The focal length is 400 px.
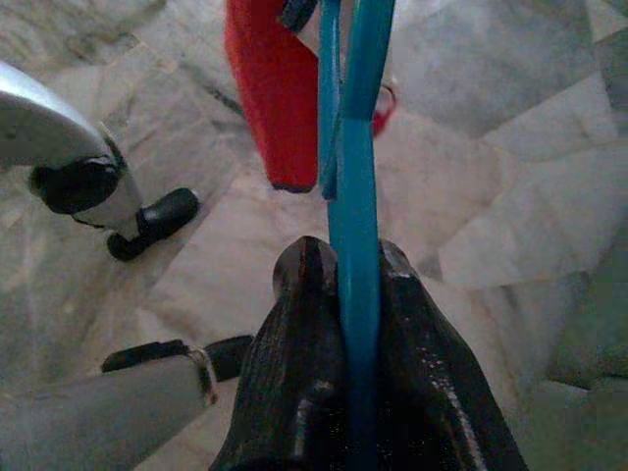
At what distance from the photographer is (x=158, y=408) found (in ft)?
0.985

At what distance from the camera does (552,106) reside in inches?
30.01

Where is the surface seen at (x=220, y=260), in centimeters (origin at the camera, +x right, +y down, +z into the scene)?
(-16.7, 4.0, 70.3)

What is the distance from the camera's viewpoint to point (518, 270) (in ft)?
2.293

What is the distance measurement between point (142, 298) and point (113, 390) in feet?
1.514

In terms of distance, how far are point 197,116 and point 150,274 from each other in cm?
30.9

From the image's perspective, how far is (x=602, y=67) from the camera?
78.1 centimetres

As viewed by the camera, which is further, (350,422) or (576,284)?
(576,284)

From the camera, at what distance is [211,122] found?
751 millimetres

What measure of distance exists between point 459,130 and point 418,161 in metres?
0.105

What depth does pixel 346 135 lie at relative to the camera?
0.079 meters

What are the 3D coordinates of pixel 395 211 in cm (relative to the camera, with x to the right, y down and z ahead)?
(14.8, -4.8, 72.2)

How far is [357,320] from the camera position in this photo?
0.219ft

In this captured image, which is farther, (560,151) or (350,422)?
(560,151)

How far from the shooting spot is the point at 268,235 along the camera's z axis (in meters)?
0.711

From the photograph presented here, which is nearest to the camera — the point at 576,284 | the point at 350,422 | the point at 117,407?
the point at 350,422

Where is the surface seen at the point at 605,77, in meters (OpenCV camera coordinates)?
(0.576, -0.321, 0.776)

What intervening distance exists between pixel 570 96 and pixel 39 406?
0.929m

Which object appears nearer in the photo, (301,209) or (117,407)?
(117,407)

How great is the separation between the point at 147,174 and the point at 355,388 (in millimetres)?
754

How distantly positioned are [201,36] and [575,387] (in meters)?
0.843

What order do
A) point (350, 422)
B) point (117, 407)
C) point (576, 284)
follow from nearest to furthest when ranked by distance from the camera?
point (350, 422) < point (117, 407) < point (576, 284)

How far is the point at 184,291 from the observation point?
693 millimetres
